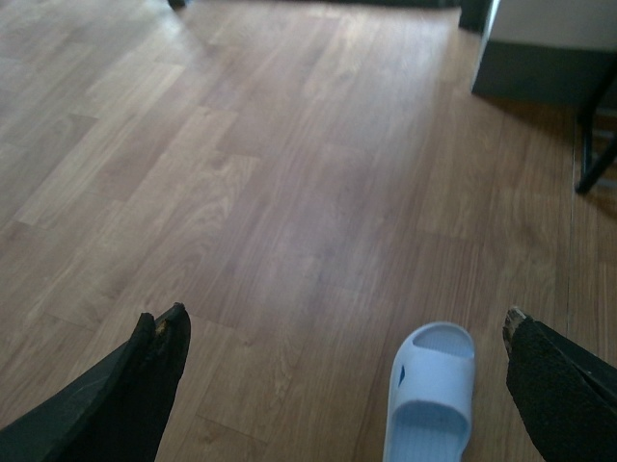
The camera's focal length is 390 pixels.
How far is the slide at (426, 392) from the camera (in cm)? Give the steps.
True size: about 9.1 cm
Edge pixels: (388, 389), (471, 397)
Apparent size = sqrt((471 - 388)^2 + (397 - 389)^2) = 83 px
Depth = focal length * true size / apparent size = 390 * 9.1 / 83 = 42.8 cm
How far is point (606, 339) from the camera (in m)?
0.477
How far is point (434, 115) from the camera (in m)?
0.699
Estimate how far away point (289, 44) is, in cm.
87.9
